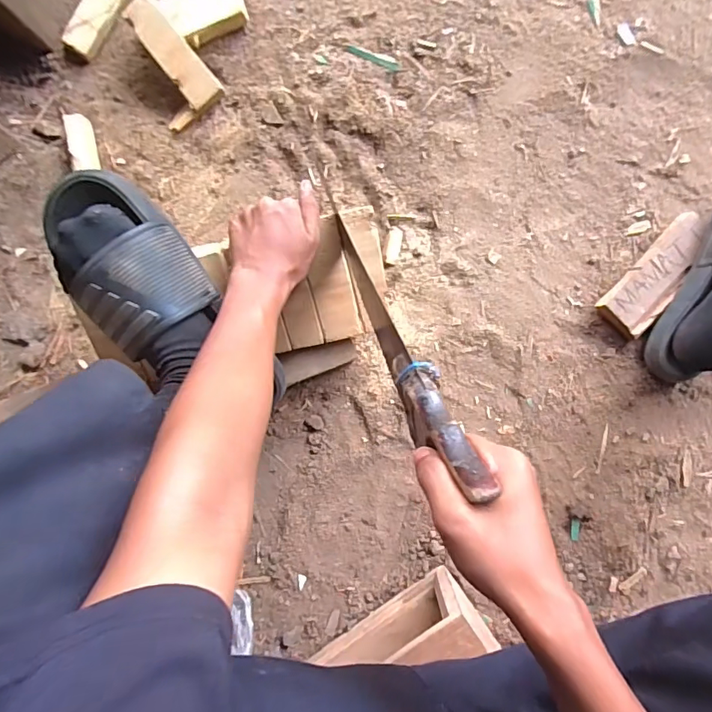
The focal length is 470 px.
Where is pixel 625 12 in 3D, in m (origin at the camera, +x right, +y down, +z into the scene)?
(0.344, -0.436, 0.613)

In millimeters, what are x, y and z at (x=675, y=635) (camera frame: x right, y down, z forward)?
(197, 173, 269)

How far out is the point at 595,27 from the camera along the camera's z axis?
61.4 centimetres

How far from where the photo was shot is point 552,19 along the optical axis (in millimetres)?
620

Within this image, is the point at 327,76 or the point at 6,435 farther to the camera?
the point at 327,76

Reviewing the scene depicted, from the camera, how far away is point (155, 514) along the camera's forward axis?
0.793 ft

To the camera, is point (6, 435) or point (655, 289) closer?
point (6, 435)

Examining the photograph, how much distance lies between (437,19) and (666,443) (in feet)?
2.01

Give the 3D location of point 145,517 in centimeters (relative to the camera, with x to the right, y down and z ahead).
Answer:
(-10.5, 8.2, 24.1)

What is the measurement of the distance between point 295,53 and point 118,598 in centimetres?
65.9

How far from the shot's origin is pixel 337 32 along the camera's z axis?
64.4 centimetres

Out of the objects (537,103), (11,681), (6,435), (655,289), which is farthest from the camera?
(537,103)

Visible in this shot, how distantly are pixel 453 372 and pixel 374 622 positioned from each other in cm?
33.0

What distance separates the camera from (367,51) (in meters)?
0.64

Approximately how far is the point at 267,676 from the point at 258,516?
0.33 metres

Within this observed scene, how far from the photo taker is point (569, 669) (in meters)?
0.22

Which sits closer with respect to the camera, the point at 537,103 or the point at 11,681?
the point at 11,681

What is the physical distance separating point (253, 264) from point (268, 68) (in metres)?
0.35

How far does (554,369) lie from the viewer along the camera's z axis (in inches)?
23.17

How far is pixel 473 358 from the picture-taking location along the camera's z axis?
602 millimetres

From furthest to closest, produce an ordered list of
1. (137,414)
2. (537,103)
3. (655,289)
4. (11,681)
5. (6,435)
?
1. (537,103)
2. (655,289)
3. (137,414)
4. (6,435)
5. (11,681)

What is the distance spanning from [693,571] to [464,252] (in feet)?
1.64

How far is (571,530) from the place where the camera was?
574 millimetres
